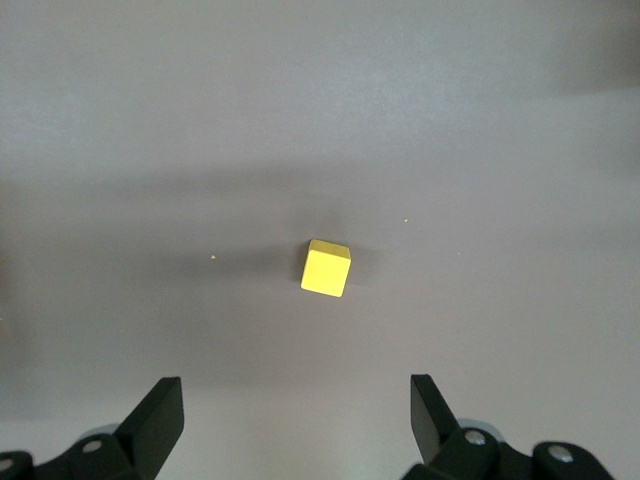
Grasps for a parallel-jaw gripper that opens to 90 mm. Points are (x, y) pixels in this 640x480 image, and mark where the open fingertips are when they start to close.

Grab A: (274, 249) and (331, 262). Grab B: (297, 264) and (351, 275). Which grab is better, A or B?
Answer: B

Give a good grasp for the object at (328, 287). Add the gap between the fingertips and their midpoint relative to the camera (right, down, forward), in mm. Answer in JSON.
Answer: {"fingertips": [[297, 258], [353, 270]], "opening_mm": 72, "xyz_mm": [4, 29, 486]}

